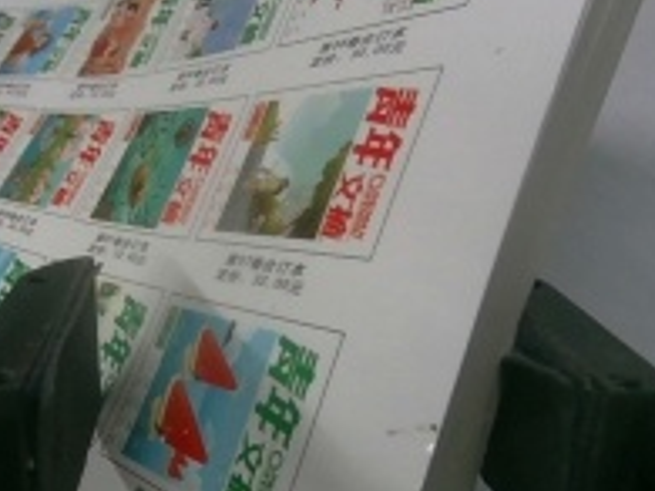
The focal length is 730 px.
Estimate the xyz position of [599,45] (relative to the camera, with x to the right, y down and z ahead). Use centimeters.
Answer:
(3.0, -2.3, 9.0)

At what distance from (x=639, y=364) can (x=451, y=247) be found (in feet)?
0.07

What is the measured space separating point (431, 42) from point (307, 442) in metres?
0.05

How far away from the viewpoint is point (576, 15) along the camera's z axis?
8.9 cm

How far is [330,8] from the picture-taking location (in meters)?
0.13

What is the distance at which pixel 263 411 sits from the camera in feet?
0.30

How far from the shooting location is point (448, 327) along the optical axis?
0.08m

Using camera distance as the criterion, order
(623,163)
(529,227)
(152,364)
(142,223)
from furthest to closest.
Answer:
(623,163) > (142,223) > (152,364) > (529,227)

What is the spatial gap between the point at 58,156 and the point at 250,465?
10.8 centimetres

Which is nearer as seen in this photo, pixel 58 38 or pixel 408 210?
pixel 408 210

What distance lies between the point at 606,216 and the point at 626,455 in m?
0.10

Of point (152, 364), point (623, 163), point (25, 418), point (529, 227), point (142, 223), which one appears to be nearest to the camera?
point (25, 418)

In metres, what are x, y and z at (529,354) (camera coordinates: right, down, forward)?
(0.021, 0.012, 0.083)

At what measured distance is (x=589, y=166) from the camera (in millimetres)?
176

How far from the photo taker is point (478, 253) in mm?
85

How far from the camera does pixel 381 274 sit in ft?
0.30

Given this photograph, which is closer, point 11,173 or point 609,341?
point 609,341

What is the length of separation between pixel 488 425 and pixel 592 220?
9.5cm

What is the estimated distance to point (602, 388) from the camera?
0.237 feet

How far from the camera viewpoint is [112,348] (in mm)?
119

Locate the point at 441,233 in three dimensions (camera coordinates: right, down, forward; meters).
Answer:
(0.013, -0.001, 0.088)

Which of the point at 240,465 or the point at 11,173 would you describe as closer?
the point at 240,465
